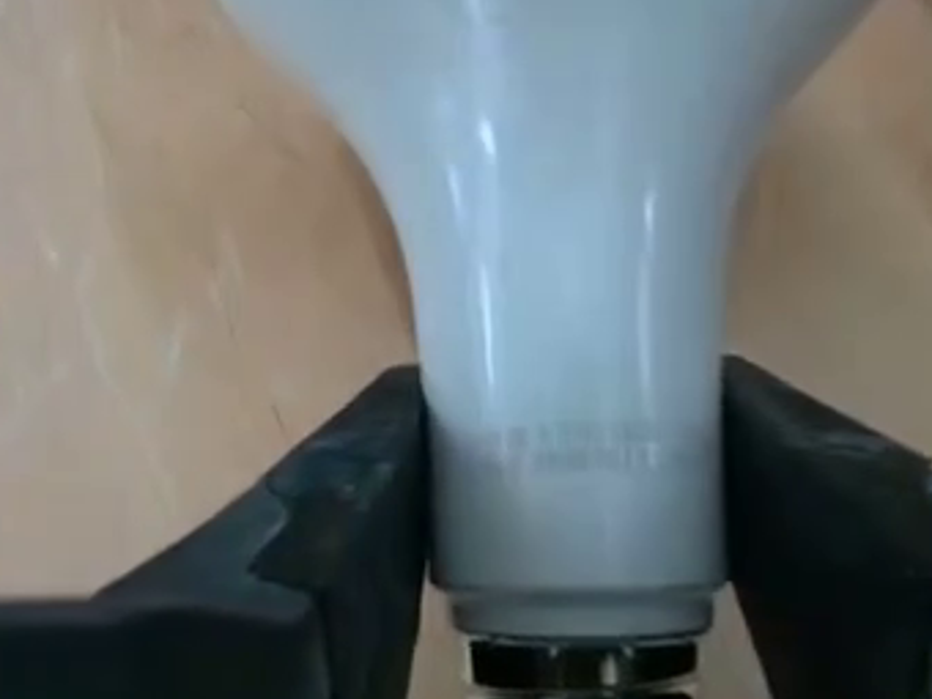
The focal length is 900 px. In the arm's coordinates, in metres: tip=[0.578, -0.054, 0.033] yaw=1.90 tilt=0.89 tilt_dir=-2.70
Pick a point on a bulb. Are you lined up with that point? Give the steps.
Bulb: at (552, 45)
Where the gripper would land if lowered straight down: (565, 416)
Offset right in the image: about 0.002 m
Offset up in the image: about 0.022 m
Image right, in the arm's axes = (cos(yaw), sin(yaw)) = (cos(1.90), sin(1.90)) = (-0.323, 0.946)
Image up, in the arm's axes = (-sin(yaw), cos(yaw)) = (-0.946, -0.323)
Move = offset right * image right + offset up * image up = 0.002 * (-0.323, 0.946) + 0.022 * (-0.946, -0.323) = (-0.021, -0.005) m
Goal = tip + move = (0.578, -0.054) + (-0.021, -0.005) = (0.557, -0.059) m
Length of the move = sqrt((-0.021)^2 + (-0.005)^2) = 0.022 m
Lined up (within 0.02 m)? 0.022 >= 0.02, so no
